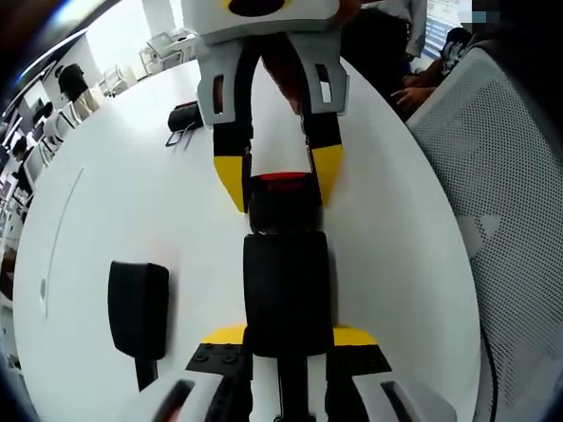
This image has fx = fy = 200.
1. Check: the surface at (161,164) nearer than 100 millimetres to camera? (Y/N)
N
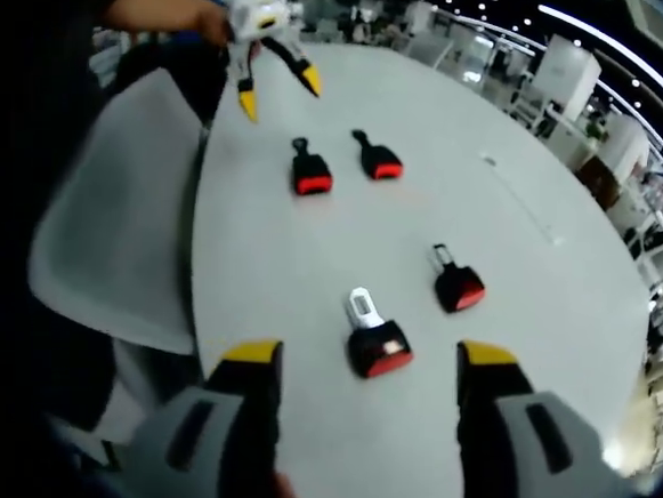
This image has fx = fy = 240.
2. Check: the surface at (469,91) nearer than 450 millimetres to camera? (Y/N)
N
